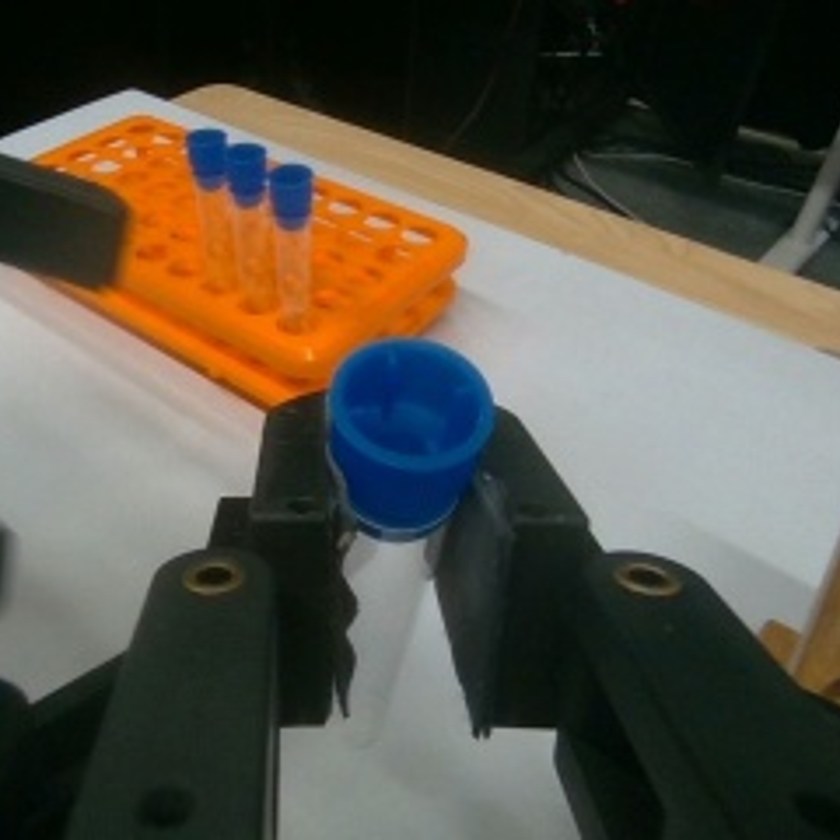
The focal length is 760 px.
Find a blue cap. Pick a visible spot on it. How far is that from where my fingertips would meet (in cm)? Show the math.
Where the fingertips would meet: at (370, 463), depth ≈ 11.2 cm
Blue cap: at (411, 411), depth ≈ 7.5 cm
Ahead = object depth - fingertip depth = 7.5 - 11.2 = -3.7 cm
Right of the fingertips ≈ 0.1 cm
Down from the fingertips ≈ -0.7 cm
Distance = sqrt(ahead^2 + right^2 + down^2) = sqrt((-3.7)^2 + 0.1^2 + (-0.7)^2) = 3.8 cm
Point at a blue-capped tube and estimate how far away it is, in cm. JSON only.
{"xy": [292, 176], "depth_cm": 26.8}
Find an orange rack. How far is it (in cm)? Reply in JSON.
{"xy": [386, 253], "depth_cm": 36.0}
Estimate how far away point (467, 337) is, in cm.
38.4
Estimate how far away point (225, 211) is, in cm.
30.0
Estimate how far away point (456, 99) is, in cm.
157.4
